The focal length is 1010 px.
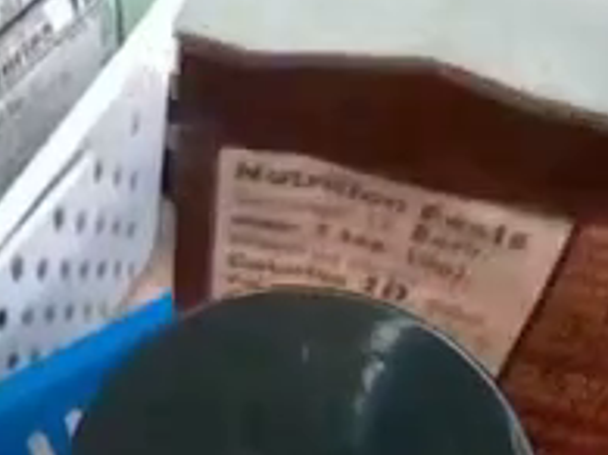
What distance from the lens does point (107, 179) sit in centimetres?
15.8

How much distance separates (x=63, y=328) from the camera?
0.542 ft

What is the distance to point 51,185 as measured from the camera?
143mm

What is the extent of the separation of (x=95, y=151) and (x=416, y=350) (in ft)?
0.251

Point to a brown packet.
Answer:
(593, 269)

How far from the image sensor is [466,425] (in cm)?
8.8

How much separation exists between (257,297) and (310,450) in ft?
0.049

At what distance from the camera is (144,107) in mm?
164

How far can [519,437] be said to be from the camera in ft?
0.291

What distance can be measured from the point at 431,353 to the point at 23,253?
72 millimetres

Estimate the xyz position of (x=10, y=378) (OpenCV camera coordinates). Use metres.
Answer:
(-0.043, 0.022, 0.144)

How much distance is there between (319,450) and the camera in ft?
0.283

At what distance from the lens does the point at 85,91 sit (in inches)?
6.27

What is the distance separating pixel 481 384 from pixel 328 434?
0.57 inches

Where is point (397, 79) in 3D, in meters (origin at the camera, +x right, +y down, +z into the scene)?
(0.009, -0.015, 0.105)
